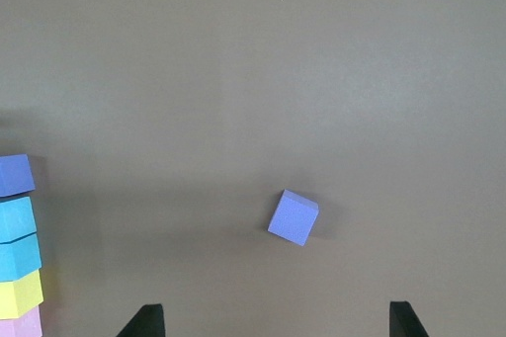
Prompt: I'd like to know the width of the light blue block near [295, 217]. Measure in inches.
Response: That'd be about 2.4 in.

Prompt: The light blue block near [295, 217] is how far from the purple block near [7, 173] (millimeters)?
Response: 446 mm or so.

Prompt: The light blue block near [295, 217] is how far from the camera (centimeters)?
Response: Maybe 58.1 cm.

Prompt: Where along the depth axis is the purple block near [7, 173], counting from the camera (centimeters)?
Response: Estimated at 58.0 cm.

